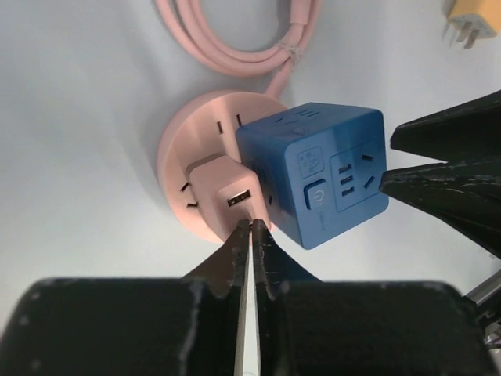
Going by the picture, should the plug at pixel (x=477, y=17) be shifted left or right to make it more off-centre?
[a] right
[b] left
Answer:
[a]
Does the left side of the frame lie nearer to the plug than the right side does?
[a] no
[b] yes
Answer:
[a]
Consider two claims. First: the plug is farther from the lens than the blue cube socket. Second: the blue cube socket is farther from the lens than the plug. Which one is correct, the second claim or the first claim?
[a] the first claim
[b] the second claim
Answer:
[a]
